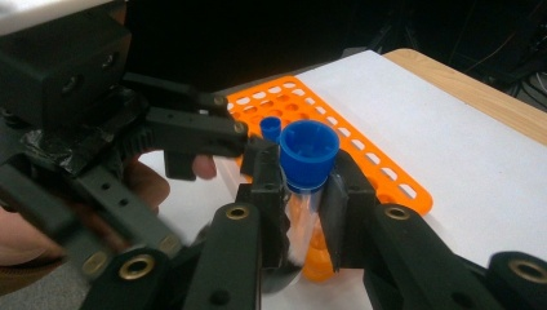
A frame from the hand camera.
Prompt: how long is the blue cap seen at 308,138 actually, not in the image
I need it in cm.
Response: 1.8 cm

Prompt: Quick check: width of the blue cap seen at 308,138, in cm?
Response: 1.3 cm

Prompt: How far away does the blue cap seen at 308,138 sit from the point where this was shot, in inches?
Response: 2.8 in

